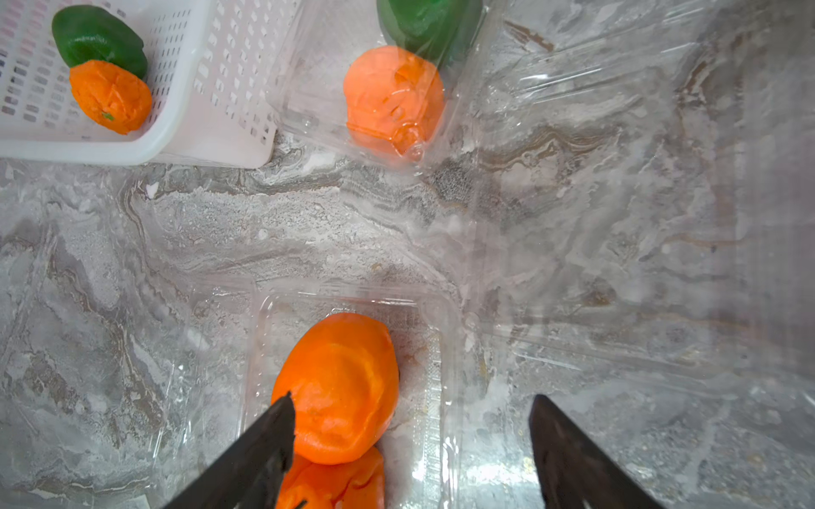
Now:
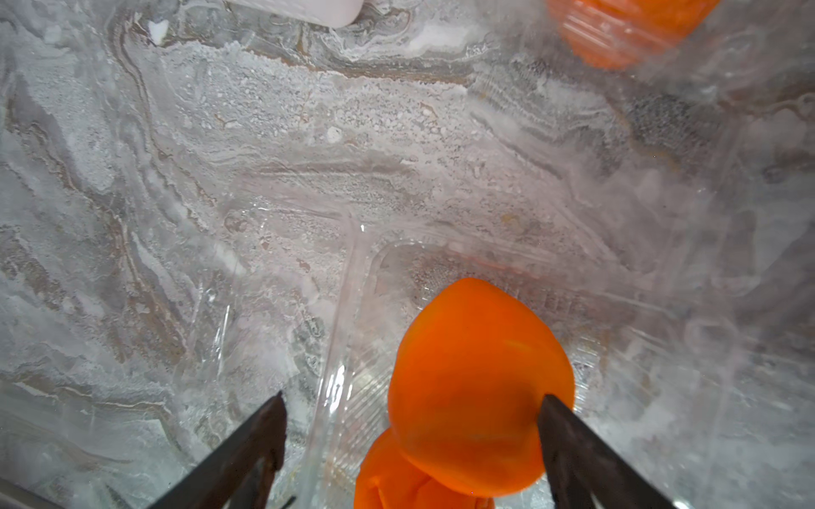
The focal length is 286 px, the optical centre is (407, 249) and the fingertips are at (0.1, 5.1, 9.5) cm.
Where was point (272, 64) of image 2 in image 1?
[223, 196]
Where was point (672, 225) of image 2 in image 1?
[472, 248]
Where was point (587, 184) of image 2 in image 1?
[418, 232]
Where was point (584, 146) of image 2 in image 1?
[412, 209]
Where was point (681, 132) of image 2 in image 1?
[464, 188]
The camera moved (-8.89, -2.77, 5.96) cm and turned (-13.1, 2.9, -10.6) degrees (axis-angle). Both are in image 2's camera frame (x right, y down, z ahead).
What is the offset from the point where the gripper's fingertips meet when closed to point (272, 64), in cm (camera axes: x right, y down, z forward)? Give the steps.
In image 1: (223, 196)
Lens distortion: small
Without the rotation = (223, 196) rotated by (13.1, -2.9, 10.6) degrees = (205, 81)
Parallax in x = 205 - 272 = -67 px
Pixels from centre = 205 - 407 = -202 px
Depth = (focal length * move right - pixels from centre * move ahead) / parallax = (286 * (-8.89) - (-202) * 5.96) / (-67) = (-2542.54 - (-1203.92)) / (-67) = -1338.62 / (-67) = 20.0 cm
Right of the camera: about -9.4 cm
Down from the camera: about -12.1 cm
From the fingertips = (right, down, depth) - fingertips = (-9.4, -12.1, 20.0) - (0.1, 5.1, 9.5) = (-9.5, -17.2, 10.5) cm
Between the fingers? no
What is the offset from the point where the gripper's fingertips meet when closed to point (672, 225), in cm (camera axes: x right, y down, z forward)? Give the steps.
In image 1: (472, 248)
Lens distortion: small
Without the rotation = (472, 248) rotated by (13.1, -2.9, 10.6) degrees = (463, 193)
Parallax in x = 463 - 672 = -209 px
Pixels from centre = 463 - 407 = 56 px
Depth = (focal length * move right - pixels from centre * move ahead) / parallax = (286 * (-8.89) - 56 * 5.96) / (-209) = (-2542.54 - 333.76) / (-209) = -2876.3 / (-209) = 13.8 cm
Right of the camera = (x - centre x) * depth / focal length = (672 - 407) * 13.8 / 286 = 12.8 cm
Down from the camera = (y - centre y) * depth / focal length = (225 - 249) * 13.8 / 286 = -1.2 cm
From the fingertips = (right, down, depth) - fingertips = (12.8, -1.2, 13.8) - (0.1, 5.1, 9.5) = (12.7, -6.3, 4.3) cm
Between the fingers? no
